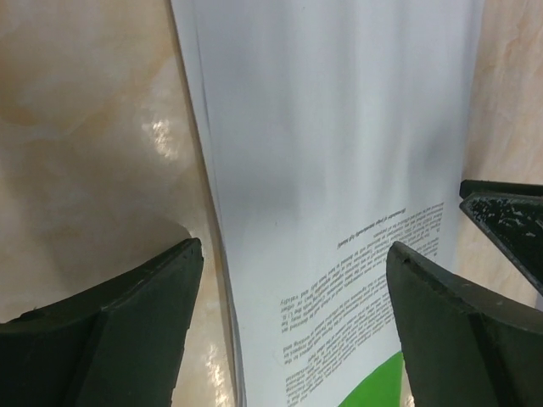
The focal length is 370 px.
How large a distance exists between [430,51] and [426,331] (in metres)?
0.181

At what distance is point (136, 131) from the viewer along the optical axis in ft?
0.418

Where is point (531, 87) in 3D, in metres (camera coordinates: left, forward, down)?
(-0.243, 0.328, -0.108)

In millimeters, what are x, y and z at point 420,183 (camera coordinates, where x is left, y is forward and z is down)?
(-103, 247, -14)

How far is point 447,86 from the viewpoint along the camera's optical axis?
23.9 cm

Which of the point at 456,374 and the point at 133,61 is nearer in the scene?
the point at 456,374

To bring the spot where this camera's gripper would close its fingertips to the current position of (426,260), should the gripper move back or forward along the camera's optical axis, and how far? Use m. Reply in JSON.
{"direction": "back", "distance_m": 0.033}

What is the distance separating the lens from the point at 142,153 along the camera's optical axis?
131 millimetres

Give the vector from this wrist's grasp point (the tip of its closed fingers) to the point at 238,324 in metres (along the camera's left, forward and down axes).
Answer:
(0.022, 0.021, 0.037)

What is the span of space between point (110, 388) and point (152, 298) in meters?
0.026

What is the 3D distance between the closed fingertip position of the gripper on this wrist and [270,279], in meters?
0.037

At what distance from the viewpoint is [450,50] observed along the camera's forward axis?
0.230 m

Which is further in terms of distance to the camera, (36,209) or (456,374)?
(36,209)

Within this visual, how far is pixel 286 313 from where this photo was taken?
0.188m

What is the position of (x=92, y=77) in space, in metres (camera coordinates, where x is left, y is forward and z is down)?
(0.055, 0.115, -0.039)

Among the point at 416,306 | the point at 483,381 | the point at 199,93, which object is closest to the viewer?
the point at 483,381

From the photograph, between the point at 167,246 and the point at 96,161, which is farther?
the point at 167,246

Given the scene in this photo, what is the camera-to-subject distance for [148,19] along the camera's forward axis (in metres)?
0.120

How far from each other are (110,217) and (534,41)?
1.196 ft

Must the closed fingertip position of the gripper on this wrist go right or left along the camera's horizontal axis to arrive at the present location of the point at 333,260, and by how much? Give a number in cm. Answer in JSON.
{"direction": "right", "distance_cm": 2.8}

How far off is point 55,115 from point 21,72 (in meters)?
0.014

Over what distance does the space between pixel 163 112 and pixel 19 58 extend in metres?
0.043

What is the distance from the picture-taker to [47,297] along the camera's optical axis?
4.90 inches

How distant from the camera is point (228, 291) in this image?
16.6 cm

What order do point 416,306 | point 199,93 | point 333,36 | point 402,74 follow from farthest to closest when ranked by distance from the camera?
point 402,74
point 333,36
point 199,93
point 416,306

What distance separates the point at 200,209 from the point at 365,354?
0.585 feet

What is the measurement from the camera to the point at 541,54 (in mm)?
323
